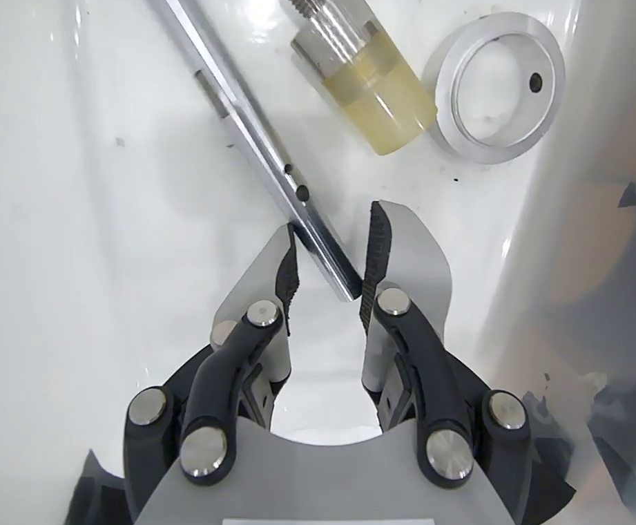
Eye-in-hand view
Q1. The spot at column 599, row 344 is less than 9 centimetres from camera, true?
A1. no

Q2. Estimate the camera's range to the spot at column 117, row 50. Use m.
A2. roughly 0.10 metres

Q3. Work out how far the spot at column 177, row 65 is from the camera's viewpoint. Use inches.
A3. roughly 4 inches

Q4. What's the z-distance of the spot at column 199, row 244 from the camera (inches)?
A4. roughly 5 inches

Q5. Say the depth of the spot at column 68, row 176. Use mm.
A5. roughly 122 millimetres

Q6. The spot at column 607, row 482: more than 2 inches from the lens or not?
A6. yes

